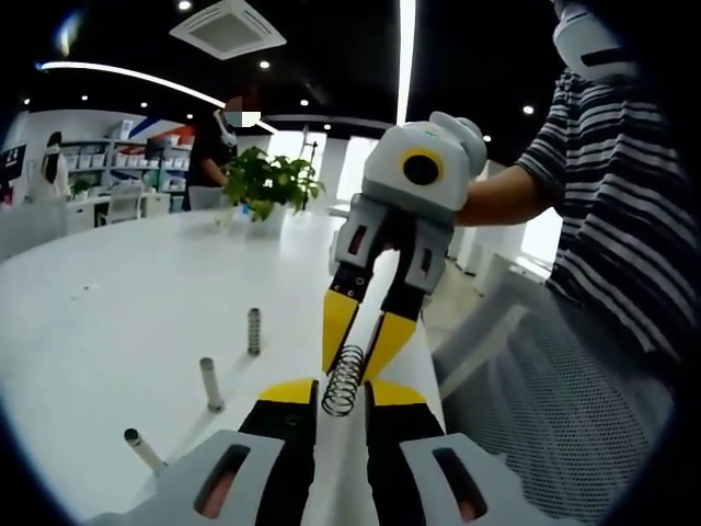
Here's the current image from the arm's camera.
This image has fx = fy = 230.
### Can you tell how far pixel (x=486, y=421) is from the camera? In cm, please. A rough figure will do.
About 18 centimeters from the camera.

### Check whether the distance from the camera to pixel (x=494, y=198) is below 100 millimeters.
no

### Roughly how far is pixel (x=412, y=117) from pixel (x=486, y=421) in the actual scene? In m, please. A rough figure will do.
That's roughly 4.73 meters.

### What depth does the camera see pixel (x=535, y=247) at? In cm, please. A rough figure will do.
The depth is 323 centimeters.

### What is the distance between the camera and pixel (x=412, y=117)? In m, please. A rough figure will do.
Pixel (x=412, y=117) sits about 3.57 meters away.

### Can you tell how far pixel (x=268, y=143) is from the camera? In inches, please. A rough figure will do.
It's 190 inches away.

